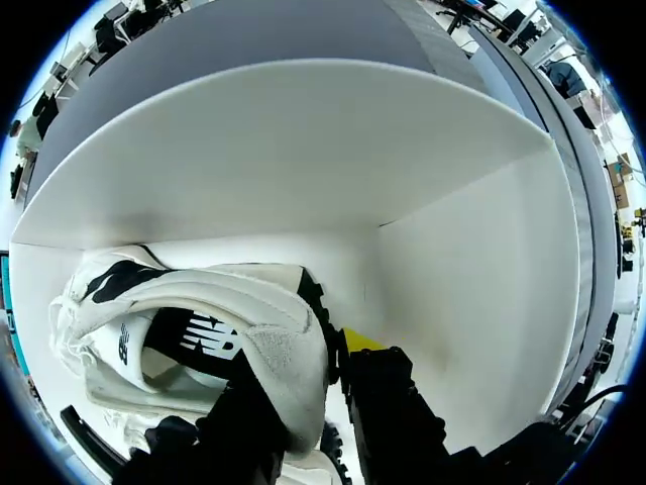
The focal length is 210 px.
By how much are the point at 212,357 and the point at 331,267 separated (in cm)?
10.6

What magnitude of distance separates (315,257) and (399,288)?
2.54 inches

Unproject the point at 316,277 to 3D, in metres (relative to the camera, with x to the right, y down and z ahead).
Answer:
(-0.004, 0.022, 0.157)

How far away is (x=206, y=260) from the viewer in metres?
0.155

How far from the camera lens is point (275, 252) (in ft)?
0.517

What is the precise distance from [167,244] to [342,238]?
0.154m

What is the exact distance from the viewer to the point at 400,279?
13.4 cm

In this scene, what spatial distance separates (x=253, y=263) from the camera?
0.152 metres

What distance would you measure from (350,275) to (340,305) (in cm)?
2.4

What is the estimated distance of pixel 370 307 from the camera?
0.157m

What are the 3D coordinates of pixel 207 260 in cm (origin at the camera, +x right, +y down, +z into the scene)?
(-9.2, 1.0, 15.5)

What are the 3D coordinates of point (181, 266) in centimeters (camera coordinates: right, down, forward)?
(-12.0, 1.6, 15.4)

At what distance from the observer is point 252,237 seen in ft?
0.518

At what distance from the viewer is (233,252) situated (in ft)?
0.513

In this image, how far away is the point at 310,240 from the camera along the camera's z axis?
0.159 m

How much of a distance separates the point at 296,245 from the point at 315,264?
0.79 inches

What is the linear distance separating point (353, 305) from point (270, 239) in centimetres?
8.0

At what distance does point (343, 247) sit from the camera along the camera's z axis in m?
0.159
